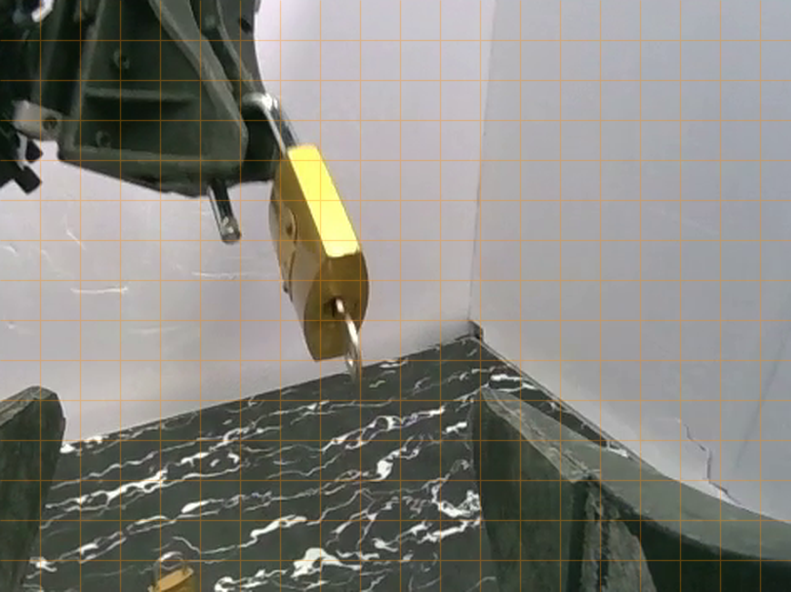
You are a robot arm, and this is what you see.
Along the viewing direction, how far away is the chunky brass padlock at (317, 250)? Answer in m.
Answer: Looks like 0.178 m.
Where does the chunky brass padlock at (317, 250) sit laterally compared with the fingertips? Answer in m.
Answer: Best guess: 0.013 m right.
